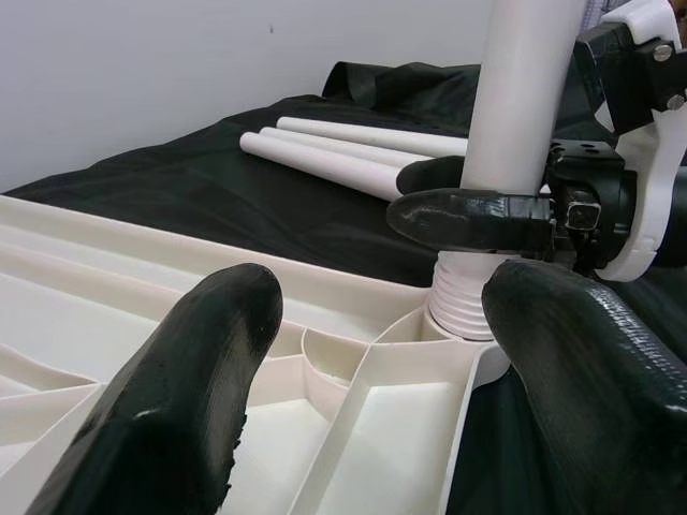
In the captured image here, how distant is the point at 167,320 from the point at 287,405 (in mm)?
161

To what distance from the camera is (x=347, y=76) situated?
705 mm

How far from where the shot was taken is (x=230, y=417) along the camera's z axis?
0.072 metres

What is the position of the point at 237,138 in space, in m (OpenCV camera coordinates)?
(-0.151, -0.161, 0.598)

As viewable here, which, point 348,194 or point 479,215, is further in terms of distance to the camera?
point 348,194

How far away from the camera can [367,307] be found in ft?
0.872

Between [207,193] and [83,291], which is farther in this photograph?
[207,193]

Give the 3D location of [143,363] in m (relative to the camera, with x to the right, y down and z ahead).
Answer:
(-0.029, 0.015, 0.062)

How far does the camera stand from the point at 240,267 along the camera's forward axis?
9.5cm

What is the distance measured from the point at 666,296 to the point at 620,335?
0.287 meters

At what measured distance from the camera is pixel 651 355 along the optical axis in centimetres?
6.1

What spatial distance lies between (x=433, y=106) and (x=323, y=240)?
0.413 m

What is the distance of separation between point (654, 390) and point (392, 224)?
0.498 ft

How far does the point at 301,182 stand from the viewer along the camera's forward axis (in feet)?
1.540

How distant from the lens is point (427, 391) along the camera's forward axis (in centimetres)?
21.9

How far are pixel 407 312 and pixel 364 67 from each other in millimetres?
563

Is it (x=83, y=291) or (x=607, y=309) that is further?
(x=83, y=291)

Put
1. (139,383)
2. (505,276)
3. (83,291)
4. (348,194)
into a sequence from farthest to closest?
(348,194) > (83,291) > (505,276) > (139,383)

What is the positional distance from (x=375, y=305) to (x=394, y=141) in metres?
0.249

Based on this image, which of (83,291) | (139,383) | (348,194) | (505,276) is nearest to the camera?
(139,383)

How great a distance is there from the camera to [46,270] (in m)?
0.306

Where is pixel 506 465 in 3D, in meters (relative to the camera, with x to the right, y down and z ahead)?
(0.072, 0.095, 0.198)

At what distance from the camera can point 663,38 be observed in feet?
0.499
